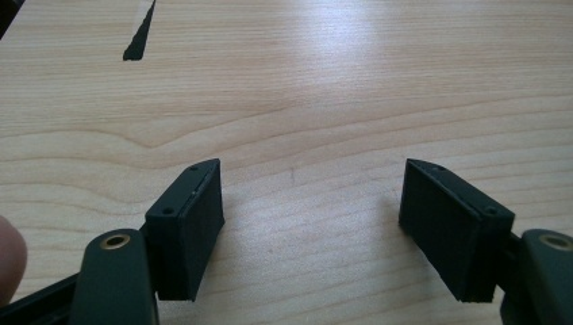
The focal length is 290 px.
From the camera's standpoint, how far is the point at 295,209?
109mm

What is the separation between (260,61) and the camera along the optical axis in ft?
0.486

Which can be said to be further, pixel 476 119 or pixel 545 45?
pixel 545 45

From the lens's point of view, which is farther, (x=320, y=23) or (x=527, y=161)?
(x=320, y=23)

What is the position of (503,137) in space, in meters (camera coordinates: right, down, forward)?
(0.094, -0.010, 0.125)

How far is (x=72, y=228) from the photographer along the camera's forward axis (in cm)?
10.6

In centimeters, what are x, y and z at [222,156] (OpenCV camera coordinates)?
(-2.6, -0.2, 12.1)

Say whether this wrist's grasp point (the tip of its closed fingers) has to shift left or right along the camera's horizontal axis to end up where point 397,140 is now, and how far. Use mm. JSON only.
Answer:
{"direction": "right", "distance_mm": 37}

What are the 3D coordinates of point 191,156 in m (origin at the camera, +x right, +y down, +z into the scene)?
(-0.039, -0.002, 0.121)

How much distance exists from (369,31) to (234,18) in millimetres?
76

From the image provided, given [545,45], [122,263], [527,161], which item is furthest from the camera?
[545,45]

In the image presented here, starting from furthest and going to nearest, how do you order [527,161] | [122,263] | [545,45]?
[545,45], [527,161], [122,263]

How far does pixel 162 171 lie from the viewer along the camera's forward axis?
117mm

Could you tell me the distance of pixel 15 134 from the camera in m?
0.127

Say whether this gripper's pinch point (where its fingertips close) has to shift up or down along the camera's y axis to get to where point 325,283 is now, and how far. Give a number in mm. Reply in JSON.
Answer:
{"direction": "down", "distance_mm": 33}

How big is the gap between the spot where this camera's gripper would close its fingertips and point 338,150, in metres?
0.019

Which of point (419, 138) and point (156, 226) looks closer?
point (156, 226)

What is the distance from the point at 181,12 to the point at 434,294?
0.605ft

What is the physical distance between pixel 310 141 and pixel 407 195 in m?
0.048

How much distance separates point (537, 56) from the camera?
14.8 cm

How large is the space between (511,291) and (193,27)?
17.4 centimetres

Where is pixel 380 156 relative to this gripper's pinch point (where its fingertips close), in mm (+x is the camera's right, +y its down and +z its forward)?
(29, -9, 8)

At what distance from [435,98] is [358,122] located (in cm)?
4.0

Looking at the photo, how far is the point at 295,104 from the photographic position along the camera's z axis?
134mm

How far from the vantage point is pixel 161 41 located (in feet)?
0.515

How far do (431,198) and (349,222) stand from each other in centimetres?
3.5

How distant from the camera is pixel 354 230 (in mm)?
105
